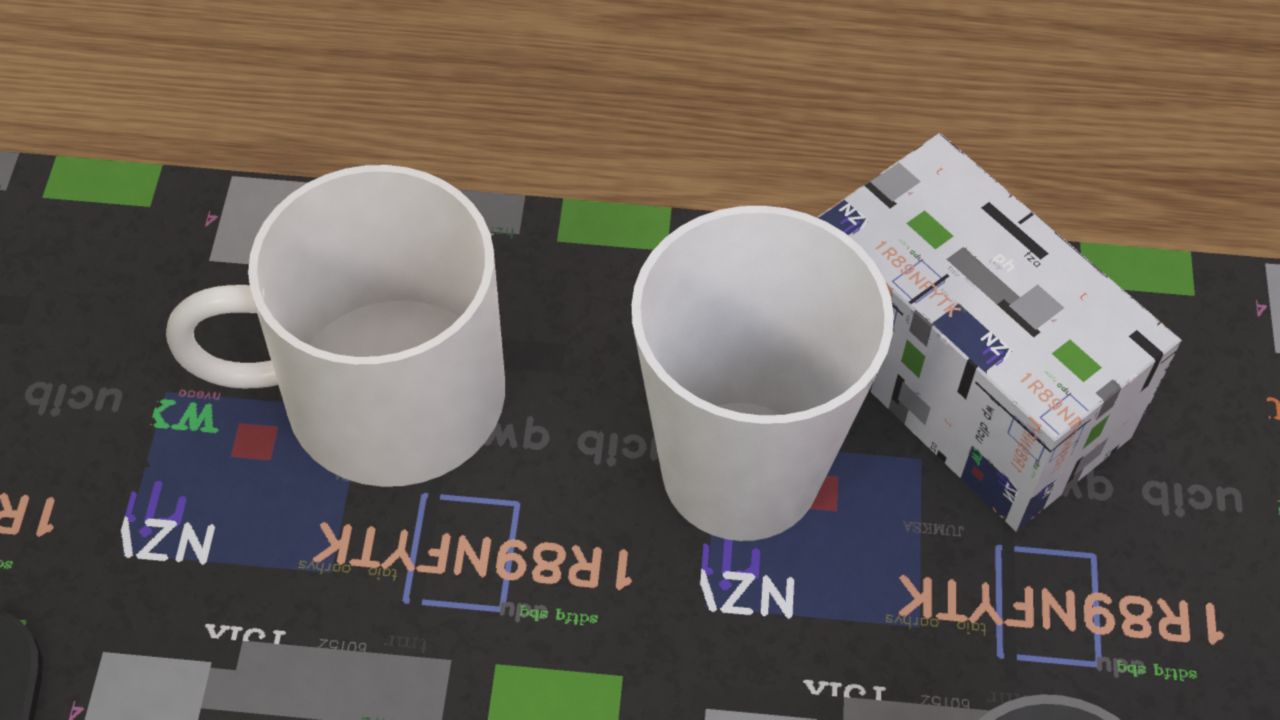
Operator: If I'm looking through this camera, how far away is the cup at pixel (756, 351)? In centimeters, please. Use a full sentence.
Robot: Along the camera's viewing axis, the cup at pixel (756, 351) is 69.4 centimeters out.
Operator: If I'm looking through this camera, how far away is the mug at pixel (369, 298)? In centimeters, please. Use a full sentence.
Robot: Along the camera's viewing axis, the mug at pixel (369, 298) is 73.8 centimeters out.
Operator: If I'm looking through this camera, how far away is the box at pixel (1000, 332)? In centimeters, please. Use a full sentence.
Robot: Along the camera's viewing axis, the box at pixel (1000, 332) is 65.8 centimeters out.
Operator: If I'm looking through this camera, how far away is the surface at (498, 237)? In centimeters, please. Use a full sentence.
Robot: Along the camera's viewing axis, the surface at (498, 237) is 76.6 centimeters out.
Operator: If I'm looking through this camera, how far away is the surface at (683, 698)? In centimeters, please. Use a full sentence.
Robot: Along the camera's viewing axis, the surface at (683, 698) is 65.7 centimeters out.
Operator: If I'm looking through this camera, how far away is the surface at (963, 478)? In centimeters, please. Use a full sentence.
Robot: Along the camera's viewing axis, the surface at (963, 478) is 70.5 centimeters out.
